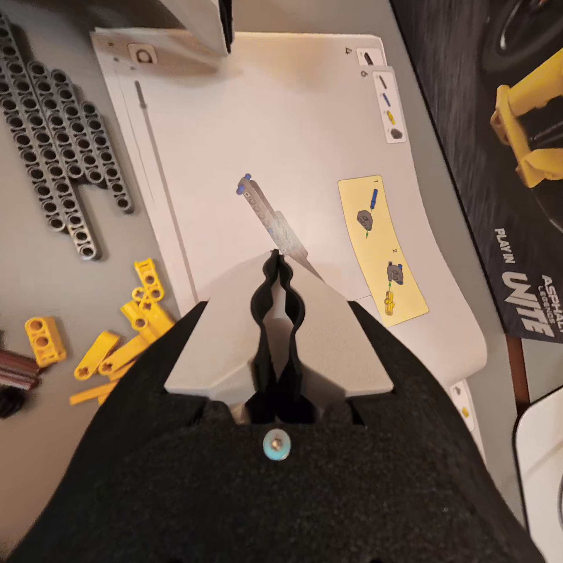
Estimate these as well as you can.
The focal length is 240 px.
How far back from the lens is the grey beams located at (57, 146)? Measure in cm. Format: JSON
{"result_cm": 11.3}
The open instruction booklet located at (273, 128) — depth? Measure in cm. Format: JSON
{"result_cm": 15.2}
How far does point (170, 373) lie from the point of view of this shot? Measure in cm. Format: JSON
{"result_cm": 6.8}
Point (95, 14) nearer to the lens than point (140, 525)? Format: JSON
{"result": false}
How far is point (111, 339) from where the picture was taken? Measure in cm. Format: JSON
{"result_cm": 11.9}
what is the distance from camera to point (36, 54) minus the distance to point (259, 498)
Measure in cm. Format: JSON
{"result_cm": 7.5}
